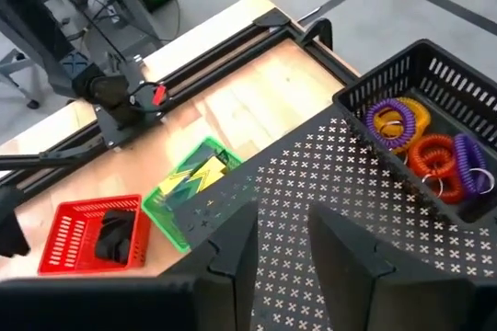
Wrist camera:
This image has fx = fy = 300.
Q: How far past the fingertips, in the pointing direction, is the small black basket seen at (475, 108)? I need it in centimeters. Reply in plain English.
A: The along-axis distance from the fingertips to the small black basket seen at (475, 108) works out to 17.6 cm.
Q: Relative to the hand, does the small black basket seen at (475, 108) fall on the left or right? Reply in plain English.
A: The small black basket seen at (475, 108) lies to the gripper's right.
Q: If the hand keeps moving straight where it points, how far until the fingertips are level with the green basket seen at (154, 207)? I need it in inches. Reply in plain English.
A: The axial distance from the jaws to the green basket seen at (154, 207) is 11.9 in.
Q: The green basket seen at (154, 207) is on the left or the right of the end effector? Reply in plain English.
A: With respect to the fingers, the green basket seen at (154, 207) is located on the left.
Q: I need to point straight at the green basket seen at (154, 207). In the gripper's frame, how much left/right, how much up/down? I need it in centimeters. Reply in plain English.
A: To line the gripper up with the green basket seen at (154, 207) in its own frame, it should move 16.7 cm to the left and 16.3 cm down.
